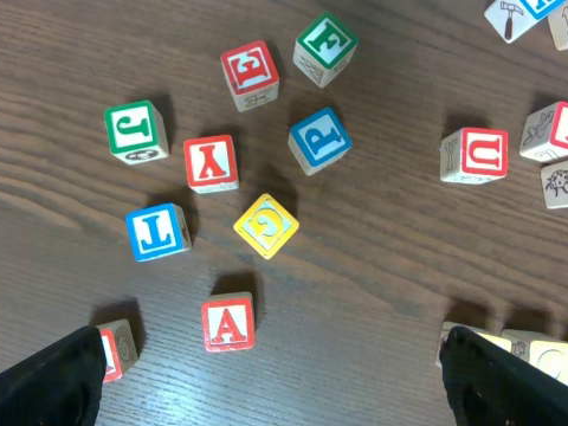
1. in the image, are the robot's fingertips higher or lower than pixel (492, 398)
higher
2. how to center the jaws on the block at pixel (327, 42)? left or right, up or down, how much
right: 3.7 centimetres and up: 6.3 centimetres
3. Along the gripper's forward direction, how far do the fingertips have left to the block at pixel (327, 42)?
19.7 centimetres
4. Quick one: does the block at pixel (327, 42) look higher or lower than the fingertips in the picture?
higher
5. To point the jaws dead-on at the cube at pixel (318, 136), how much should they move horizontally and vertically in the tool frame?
right: 3.1 centimetres and up: 1.0 centimetres
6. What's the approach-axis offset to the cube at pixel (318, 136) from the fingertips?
16.6 centimetres
